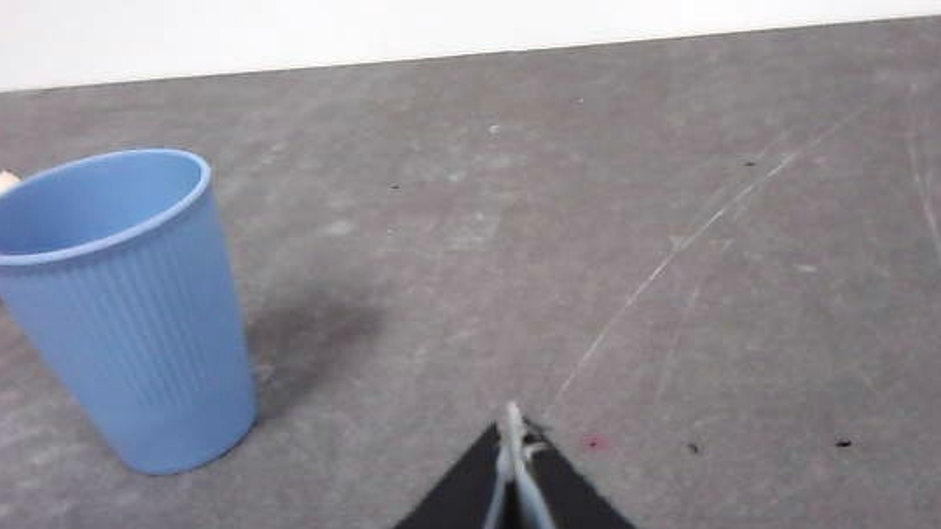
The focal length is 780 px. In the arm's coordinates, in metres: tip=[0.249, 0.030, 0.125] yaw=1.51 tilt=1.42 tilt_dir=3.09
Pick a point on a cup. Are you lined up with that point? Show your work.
Cup: pixel (102, 254)
Where the gripper would land if it went straight down: below the picture
Gap right in the picture ≈ -0.128 m
Gap up in the picture ≈ 0.115 m
Picture right, in the arm's axes = (cos(yaw), sin(yaw)) = (cos(1.51), sin(1.51)) = (0.061, 0.998)
Picture up, in the arm's axes = (-sin(yaw), cos(yaw)) = (-0.998, 0.061)
Move = gap right × picture right + gap up × picture up = -0.128 × (0.061, 0.998) + 0.115 × (-0.998, 0.061) = (-0.123, -0.121) m
New position = tip + move = (0.249, 0.030) + (-0.123, -0.121) = (0.126, -0.091) m
Length of the move = √((-0.123)² + (-0.121)²) = 0.173 m
Lined up (within 0.02 m)? 0.173 ≥ 0.02, so no
